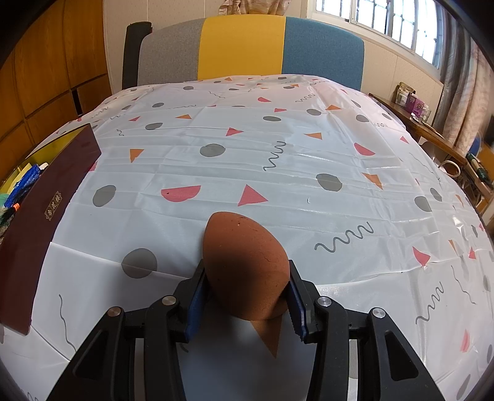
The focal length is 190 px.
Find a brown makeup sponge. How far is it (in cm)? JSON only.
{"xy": [244, 265], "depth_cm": 9.5}
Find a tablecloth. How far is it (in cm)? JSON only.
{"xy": [278, 170], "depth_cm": 19.7}
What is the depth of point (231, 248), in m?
0.10
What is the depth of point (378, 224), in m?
0.15
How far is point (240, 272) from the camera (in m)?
0.09
